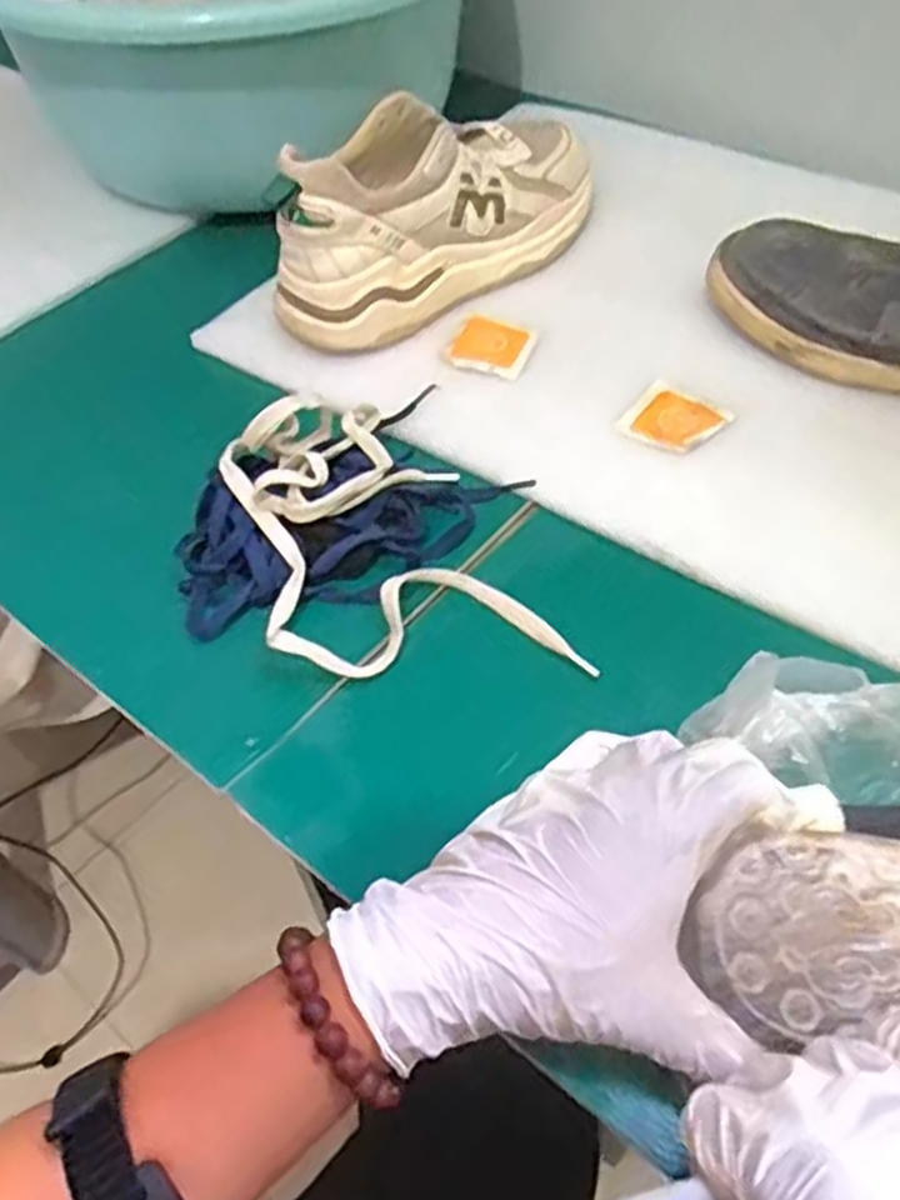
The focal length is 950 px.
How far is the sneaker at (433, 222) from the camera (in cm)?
57.7
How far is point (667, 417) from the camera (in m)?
0.503
